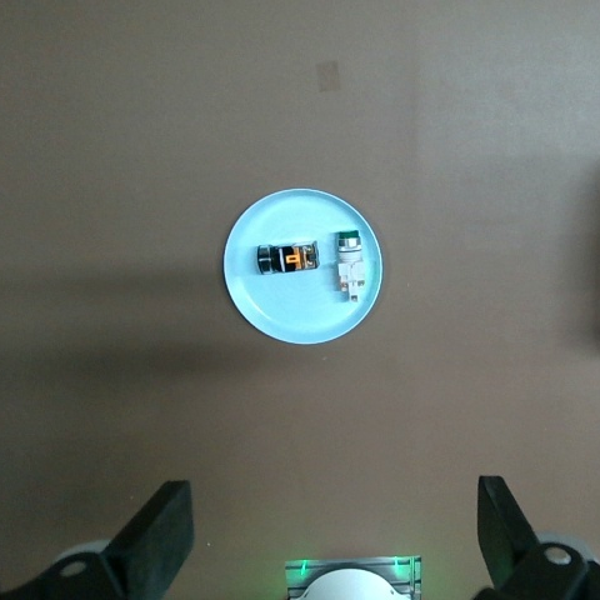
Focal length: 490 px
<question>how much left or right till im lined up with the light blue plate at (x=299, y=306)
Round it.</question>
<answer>Something like 8 centimetres left.</answer>
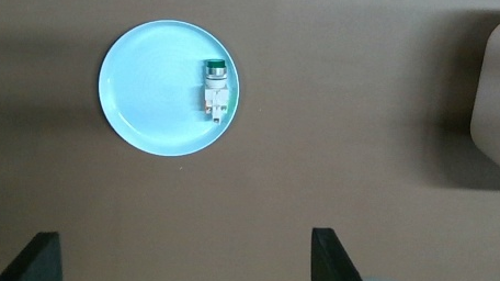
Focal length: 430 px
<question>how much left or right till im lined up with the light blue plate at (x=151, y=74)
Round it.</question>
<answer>Something like 8 centimetres left.</answer>
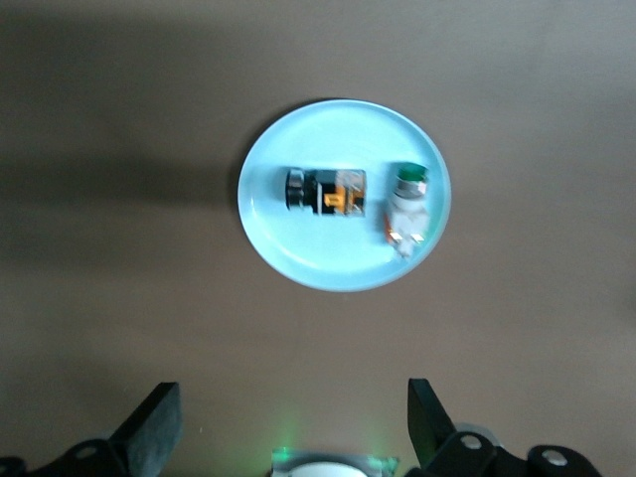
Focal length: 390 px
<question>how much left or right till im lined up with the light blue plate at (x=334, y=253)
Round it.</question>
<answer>Something like 2 centimetres right.</answer>
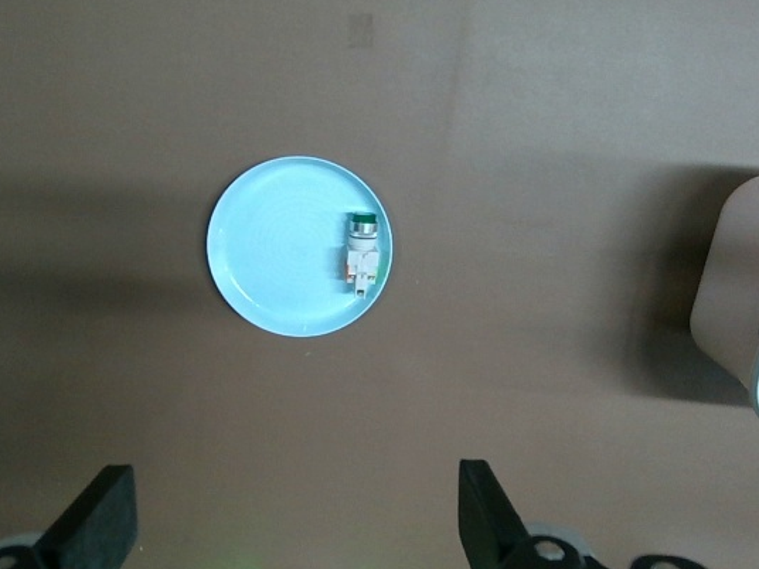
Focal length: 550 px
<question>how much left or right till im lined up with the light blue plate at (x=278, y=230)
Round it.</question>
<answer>Something like 5 centimetres left.</answer>
